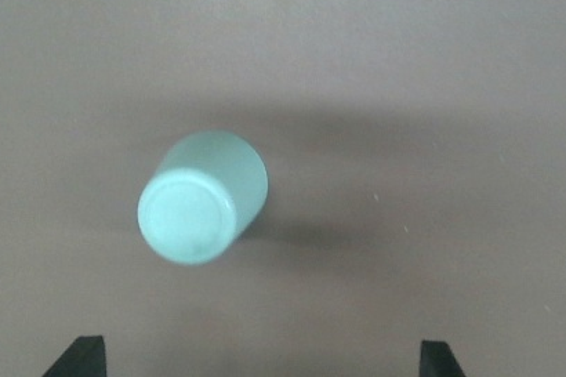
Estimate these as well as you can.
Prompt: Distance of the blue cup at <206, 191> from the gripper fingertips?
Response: 139 mm

